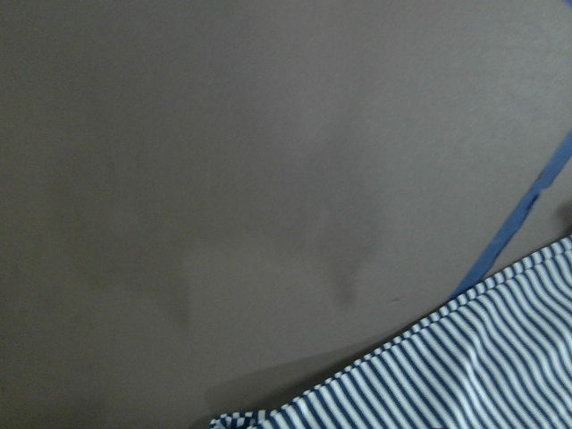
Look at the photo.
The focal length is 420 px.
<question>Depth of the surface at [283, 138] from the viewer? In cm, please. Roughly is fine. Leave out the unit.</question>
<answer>21</answer>
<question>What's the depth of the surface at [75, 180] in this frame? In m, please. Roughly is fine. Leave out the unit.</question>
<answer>0.20</answer>
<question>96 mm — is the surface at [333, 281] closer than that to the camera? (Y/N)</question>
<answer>N</answer>
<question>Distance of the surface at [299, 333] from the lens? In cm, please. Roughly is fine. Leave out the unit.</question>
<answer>21</answer>
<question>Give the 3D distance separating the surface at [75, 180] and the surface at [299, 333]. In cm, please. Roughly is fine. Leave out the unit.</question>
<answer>13</answer>
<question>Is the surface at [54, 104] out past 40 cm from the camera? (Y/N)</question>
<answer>N</answer>
